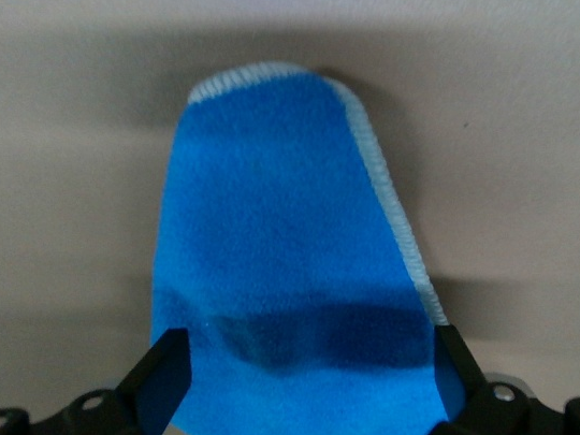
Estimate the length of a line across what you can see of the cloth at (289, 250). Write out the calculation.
Physical span ≈ 9.0 cm
Edges: (156, 250), (418, 250)
Span in the image = 418 − 156 = 262 px
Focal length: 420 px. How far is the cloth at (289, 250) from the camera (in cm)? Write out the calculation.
Depth = focal length × physical span ÷ span in the image = 420 × 9.0 ÷ 262 = 14.4 cm
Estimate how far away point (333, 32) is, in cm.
12.6
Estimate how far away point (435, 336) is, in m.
0.14
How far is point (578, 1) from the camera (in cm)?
11.8
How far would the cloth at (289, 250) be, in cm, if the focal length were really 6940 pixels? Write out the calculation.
Depth = focal length × physical span ÷ span in the image = 6940 × 9.0 ÷ 262 = 238.4 cm
